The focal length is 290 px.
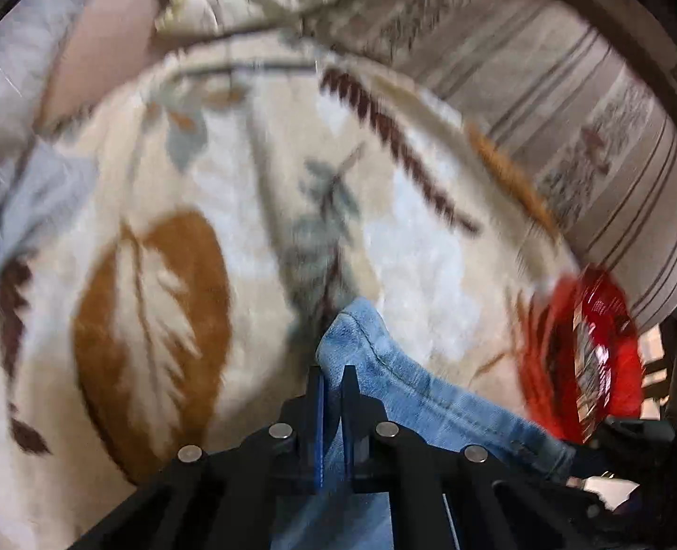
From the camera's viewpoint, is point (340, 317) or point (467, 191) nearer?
point (340, 317)

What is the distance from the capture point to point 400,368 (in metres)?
0.138

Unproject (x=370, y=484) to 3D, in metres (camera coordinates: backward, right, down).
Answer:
(-0.060, 0.009, 0.054)

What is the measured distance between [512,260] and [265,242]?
0.203m

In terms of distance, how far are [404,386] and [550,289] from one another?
0.578 feet

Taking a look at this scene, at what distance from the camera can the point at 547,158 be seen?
0.781 ft

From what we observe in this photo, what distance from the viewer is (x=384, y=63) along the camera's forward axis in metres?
0.282

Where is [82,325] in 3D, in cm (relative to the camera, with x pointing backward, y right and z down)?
(-11.1, -14.2, 2.4)

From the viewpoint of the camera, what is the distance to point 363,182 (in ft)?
0.683

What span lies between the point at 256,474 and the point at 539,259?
0.845 ft

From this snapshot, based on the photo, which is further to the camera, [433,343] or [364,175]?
[364,175]

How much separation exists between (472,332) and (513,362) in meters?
0.048

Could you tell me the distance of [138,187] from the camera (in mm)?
154

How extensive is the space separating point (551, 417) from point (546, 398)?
18mm

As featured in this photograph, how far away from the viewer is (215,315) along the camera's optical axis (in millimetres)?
142

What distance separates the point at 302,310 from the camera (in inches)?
6.13

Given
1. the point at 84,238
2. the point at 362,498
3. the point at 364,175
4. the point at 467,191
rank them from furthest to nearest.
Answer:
the point at 467,191 → the point at 364,175 → the point at 84,238 → the point at 362,498

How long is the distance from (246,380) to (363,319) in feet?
0.221

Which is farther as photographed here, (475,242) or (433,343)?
(475,242)

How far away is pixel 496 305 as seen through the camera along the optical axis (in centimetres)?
20.1

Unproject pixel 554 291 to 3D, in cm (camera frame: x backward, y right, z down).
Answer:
(-20.2, 19.1, 1.0)

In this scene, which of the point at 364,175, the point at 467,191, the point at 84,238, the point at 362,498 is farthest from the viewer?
the point at 467,191

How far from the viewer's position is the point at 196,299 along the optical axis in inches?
5.60
